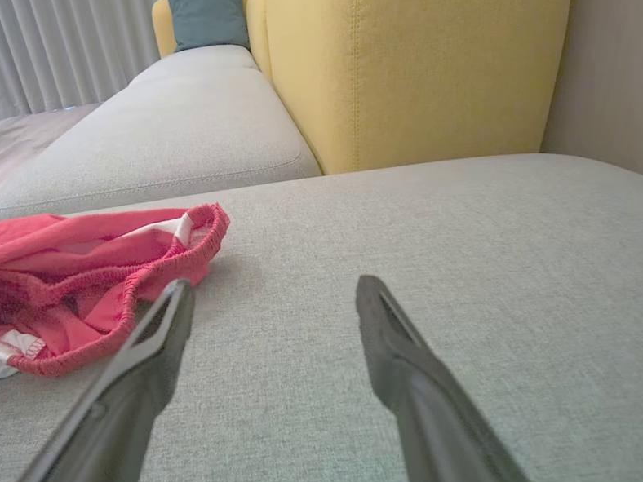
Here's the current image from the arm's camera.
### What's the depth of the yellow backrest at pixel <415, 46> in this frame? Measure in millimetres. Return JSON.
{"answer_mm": 521}

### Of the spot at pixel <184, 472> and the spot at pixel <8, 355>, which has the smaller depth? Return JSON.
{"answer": "spot at pixel <184, 472>"}

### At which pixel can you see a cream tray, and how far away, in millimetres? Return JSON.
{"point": null, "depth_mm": null}

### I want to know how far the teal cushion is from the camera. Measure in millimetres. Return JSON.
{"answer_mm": 2424}

